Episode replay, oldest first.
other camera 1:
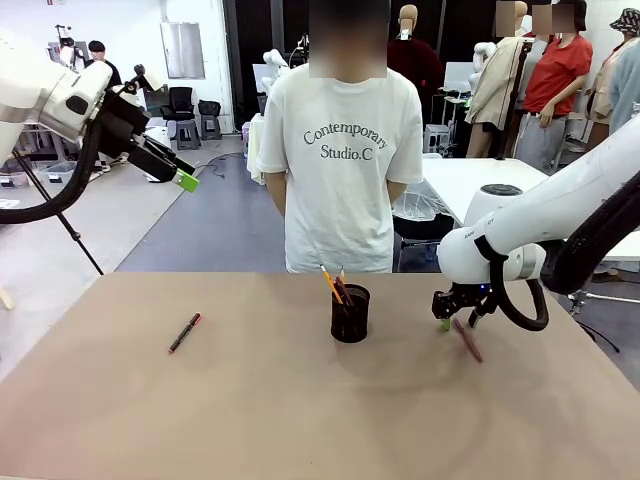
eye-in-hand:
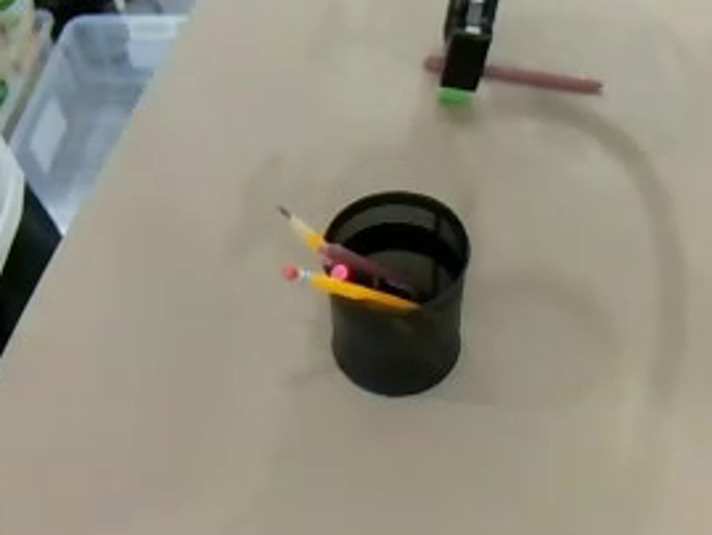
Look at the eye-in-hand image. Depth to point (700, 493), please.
Close to 54.6 cm.
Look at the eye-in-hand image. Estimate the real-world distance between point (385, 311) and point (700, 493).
The distance is about 22.5 cm.
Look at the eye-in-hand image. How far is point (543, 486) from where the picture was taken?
Its depth is about 55.4 cm.
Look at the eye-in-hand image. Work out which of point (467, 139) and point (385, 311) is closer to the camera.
It's point (385, 311).
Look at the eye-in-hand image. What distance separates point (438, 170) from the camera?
Maybe 69.5 cm.
